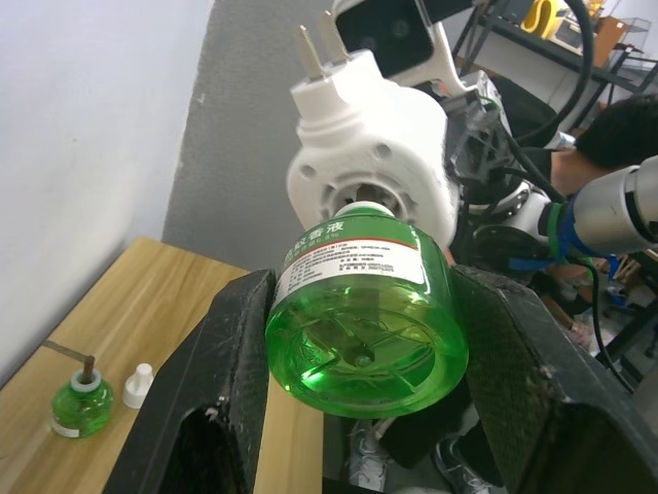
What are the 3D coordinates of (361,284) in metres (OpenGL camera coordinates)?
(0.006, -0.007, -0.078)

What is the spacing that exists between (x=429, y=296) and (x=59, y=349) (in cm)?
42.5

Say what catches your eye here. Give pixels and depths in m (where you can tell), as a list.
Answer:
- bottle [365,298]: 0.078 m
- person [617,135]
- mosquito repellent heater [375,154]: 0.124 m

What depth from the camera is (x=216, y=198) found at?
764mm

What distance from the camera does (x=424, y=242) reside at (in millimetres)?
93

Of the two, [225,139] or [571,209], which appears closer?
[571,209]

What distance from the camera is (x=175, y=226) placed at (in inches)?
30.85

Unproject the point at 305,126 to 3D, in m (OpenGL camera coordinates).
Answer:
(-0.007, 0.039, -0.132)

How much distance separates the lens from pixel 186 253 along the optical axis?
0.579 metres

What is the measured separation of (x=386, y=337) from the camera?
0.085m

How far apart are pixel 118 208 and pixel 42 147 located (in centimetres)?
19.2

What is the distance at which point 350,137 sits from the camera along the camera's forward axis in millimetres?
125

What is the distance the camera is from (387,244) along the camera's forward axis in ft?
0.281

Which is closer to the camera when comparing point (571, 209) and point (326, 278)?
point (326, 278)

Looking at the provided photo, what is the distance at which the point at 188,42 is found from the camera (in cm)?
58.9

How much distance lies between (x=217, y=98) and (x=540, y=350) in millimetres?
696

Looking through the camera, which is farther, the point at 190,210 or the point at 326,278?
the point at 190,210

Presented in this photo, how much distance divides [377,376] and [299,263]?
31mm
